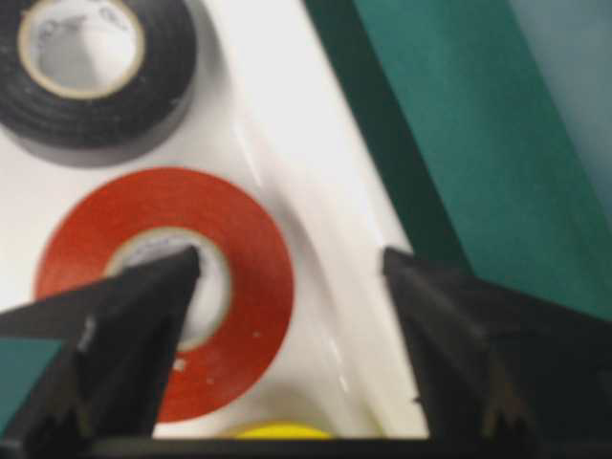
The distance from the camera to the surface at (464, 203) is 0.23 metres.
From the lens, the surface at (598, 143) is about 0.24 metres away.
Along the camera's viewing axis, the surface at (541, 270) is 0.23 metres out.
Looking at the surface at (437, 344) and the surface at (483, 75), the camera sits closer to the surface at (437, 344).
